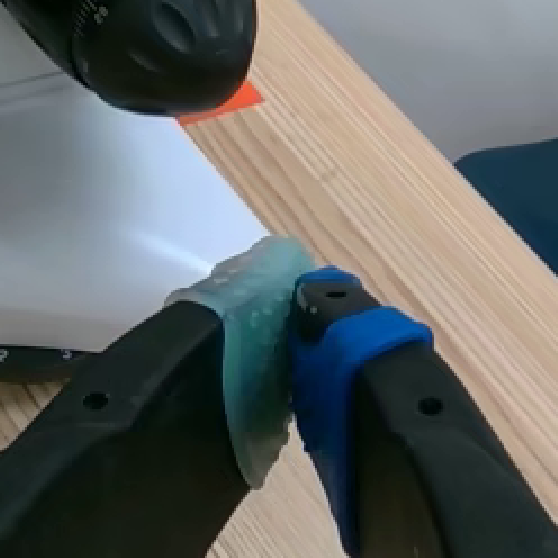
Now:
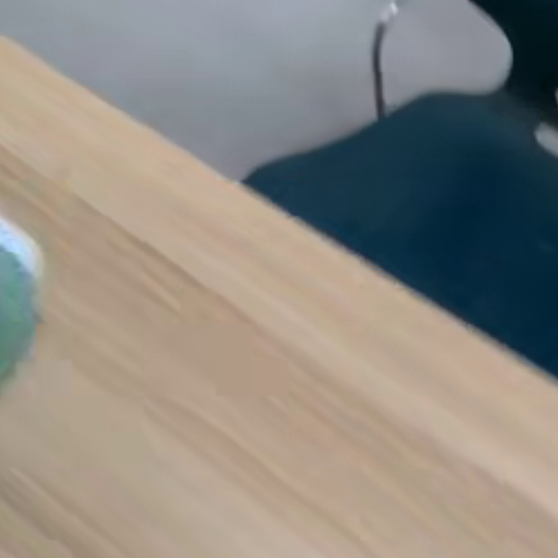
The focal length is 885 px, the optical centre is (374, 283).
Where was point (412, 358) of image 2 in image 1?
out of view
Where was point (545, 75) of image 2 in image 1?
out of view
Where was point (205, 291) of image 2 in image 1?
[467, 369]
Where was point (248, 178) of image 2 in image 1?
[457, 166]
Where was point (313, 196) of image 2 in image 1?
[520, 202]
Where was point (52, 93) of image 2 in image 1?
[329, 72]
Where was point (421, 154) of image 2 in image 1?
out of view
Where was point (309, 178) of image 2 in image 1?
[519, 181]
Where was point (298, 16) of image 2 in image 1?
out of view
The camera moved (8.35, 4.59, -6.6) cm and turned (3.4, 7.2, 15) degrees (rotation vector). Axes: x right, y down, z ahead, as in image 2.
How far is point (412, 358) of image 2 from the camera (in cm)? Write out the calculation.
Same point in image 1: out of view, so can't triangulate
Depth by eye ≈ 42.4 cm
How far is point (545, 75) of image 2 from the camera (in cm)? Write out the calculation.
Same point in image 1: out of view, so can't triangulate
Depth by eye ≈ 114.4 cm
